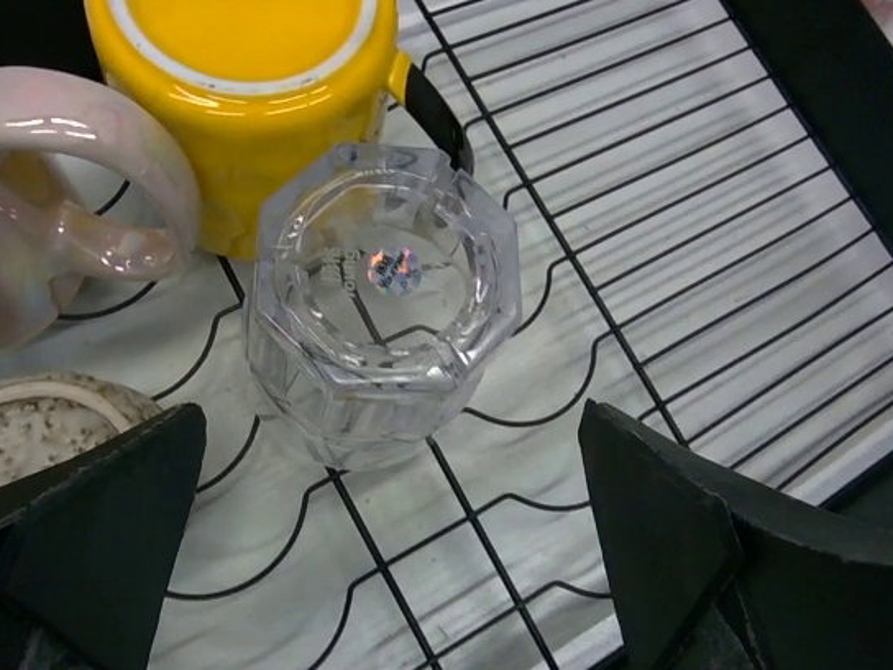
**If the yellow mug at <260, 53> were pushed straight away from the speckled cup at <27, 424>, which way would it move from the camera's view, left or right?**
right

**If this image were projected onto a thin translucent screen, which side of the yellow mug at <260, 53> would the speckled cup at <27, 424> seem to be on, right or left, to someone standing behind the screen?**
right

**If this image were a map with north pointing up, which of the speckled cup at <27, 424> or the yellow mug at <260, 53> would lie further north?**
the yellow mug

